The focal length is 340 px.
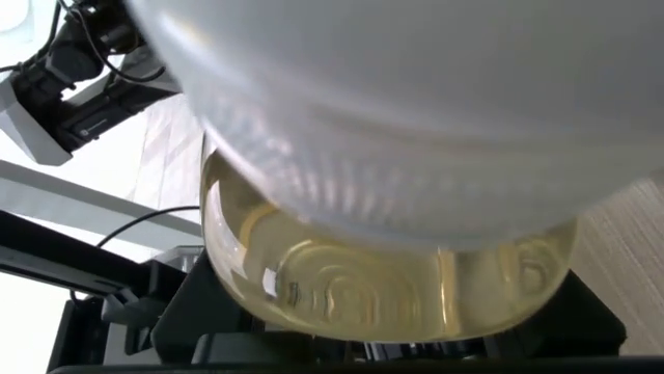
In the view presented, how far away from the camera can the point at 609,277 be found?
0.276m

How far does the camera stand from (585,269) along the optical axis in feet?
0.944

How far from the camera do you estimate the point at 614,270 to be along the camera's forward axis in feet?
0.905
